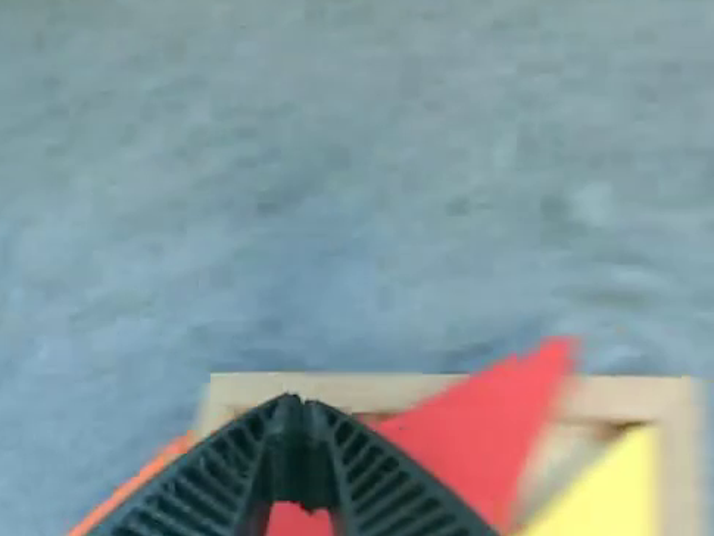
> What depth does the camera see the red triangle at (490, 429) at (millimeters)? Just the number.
152
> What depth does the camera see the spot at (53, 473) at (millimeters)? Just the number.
195
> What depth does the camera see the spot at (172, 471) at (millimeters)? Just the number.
99
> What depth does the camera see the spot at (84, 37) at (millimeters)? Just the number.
275
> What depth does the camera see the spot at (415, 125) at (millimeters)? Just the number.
206
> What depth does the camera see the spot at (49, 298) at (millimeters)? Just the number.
222
